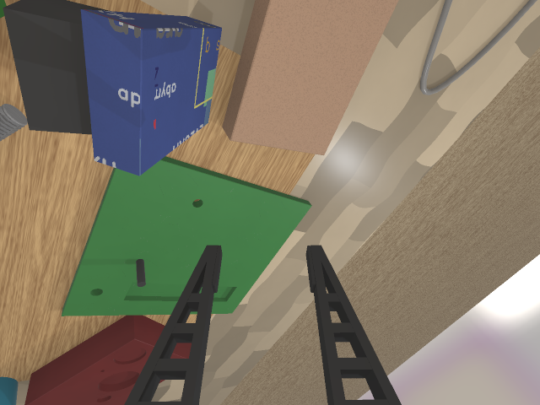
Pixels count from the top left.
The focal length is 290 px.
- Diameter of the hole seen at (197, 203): 0.4 inches
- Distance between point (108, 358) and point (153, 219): 7.7 inches
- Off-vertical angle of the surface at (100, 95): 56 degrees
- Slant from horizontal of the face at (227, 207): 0 degrees
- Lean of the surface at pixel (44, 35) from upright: 90 degrees
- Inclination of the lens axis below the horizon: 45 degrees
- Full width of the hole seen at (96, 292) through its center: 0.5 inches
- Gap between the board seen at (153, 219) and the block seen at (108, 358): 0.2 inches
